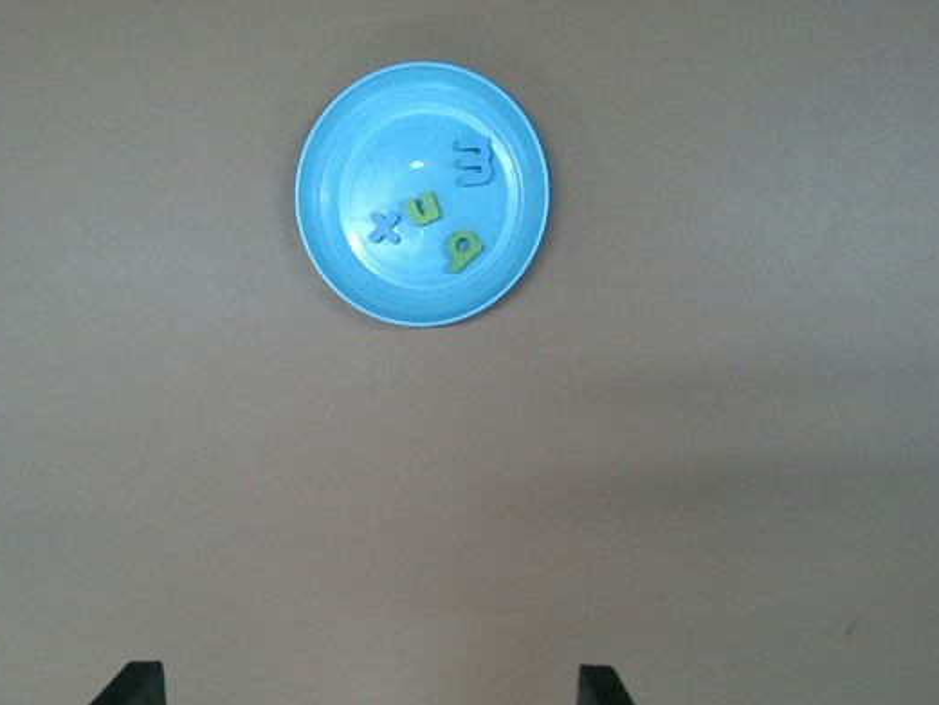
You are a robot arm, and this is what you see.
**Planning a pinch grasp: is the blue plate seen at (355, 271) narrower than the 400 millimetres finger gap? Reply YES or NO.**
YES.

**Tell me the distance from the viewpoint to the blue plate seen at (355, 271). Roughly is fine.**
57 centimetres.

